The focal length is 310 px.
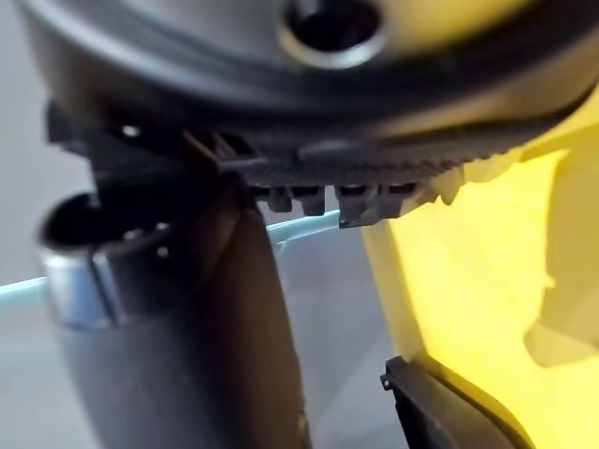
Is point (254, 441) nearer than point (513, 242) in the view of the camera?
Yes

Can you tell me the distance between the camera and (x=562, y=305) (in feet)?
0.41

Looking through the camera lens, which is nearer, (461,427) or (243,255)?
(243,255)

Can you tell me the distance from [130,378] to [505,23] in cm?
8.1

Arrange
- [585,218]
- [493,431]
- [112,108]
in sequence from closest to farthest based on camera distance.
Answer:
[112,108] → [585,218] → [493,431]

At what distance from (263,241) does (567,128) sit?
114mm

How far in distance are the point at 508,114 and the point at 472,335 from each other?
178mm

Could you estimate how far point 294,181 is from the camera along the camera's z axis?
72 mm

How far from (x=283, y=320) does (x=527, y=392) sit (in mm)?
155

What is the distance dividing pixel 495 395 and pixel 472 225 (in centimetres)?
10.0

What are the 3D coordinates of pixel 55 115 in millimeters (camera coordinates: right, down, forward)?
(-48, -21, 62)

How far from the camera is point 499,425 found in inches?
6.56

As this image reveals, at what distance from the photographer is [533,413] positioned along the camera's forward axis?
151 mm

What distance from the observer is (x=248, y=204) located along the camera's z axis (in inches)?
2.50

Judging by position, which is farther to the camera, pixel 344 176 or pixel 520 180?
pixel 520 180

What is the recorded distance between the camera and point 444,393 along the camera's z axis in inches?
8.30

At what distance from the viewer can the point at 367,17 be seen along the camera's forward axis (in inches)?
1.86

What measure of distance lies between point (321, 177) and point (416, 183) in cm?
6.2

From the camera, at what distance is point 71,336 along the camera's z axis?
47 millimetres

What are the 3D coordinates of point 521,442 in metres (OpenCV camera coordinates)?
(0.116, 0.114, 0.156)

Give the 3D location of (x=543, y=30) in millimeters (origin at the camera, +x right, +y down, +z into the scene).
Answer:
(38, -30, 48)

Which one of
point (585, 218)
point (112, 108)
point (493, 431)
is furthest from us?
point (493, 431)

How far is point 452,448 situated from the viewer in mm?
164
